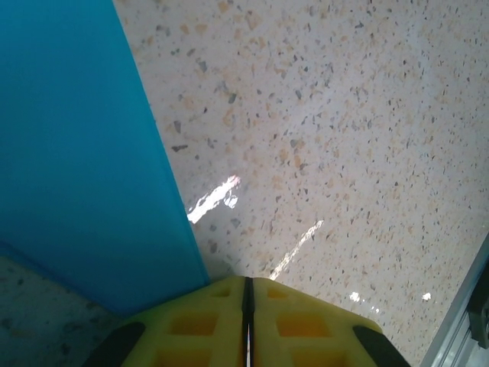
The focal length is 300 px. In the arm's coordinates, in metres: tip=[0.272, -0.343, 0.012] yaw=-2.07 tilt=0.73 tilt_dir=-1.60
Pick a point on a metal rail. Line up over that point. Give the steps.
Metal rail: at (458, 321)
Going straight down, the gripper lands at: (243, 288)
Gap right in the picture ≈ 0.226 m
Gap up in the picture ≈ -0.107 m
Picture right, in the arm's axes = (cos(yaw), sin(yaw)) = (cos(-2.07), sin(-2.07)) = (-0.479, -0.878)
Picture up, in the arm's axes = (-sin(yaw), cos(yaw)) = (0.878, -0.479)
Move = gap right · picture right + gap up · picture up = 0.226 · (-0.479, -0.878) + (-0.107) · (0.878, -0.479) = (-0.202, -0.147) m
Goal = tip + move = (0.272, -0.343) + (-0.202, -0.147) = (0.070, -0.490) m
Length of the move = √((-0.202)² + (-0.147)²) = 0.250 m
Lined up before moving (within 0.02 m)? 0.250 ≥ 0.02, so no
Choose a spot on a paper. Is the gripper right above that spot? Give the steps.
Paper: at (76, 153)
Going straight down, the gripper lands at: (243, 288)
Gap right in the picture ≈ -0.044 m
Gap up in the picture ≈ 0.045 m
Picture right, in the arm's axes = (cos(yaw), sin(yaw)) = (cos(-2.07), sin(-2.07)) = (-0.479, -0.878)
Picture up, in the arm's axes = (-sin(yaw), cos(yaw)) = (0.878, -0.479)
Move = gap right · picture right + gap up · picture up = -0.044 · (-0.479, -0.878) + 0.045 · (0.878, -0.479) = (0.061, 0.017) m
Goal = tip + move = (0.272, -0.343) + (0.061, 0.017) = (0.333, -0.326) m
Length of the move = √(0.061² + 0.017²) = 0.063 m
Lined up (within 0.02 m)? 0.063 ≥ 0.02, so no
